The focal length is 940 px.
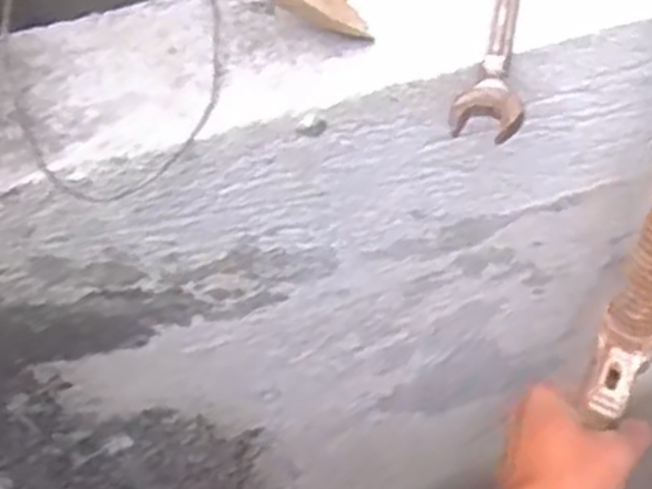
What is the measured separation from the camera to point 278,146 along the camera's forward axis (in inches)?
18.67

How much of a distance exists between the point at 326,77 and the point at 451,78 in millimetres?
62

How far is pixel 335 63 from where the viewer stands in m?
0.480

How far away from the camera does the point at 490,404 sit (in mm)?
717

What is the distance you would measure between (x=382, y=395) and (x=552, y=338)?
12.6cm

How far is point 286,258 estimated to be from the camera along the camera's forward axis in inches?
21.26

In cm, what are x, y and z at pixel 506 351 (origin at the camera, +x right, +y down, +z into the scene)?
(13.0, 7.6, 67.3)

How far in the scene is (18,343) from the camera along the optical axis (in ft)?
1.759

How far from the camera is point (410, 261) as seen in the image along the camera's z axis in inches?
22.33

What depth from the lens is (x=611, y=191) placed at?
565 mm

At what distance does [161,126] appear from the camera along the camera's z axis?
466 millimetres

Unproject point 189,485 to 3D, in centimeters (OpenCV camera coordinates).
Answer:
(-8.2, 15.7, 69.3)

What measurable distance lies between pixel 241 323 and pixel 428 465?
264 millimetres

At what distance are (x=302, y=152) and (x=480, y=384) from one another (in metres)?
0.286

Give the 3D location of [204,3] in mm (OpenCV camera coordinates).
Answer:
(-62, -131, 521)

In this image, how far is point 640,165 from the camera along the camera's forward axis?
0.550 m
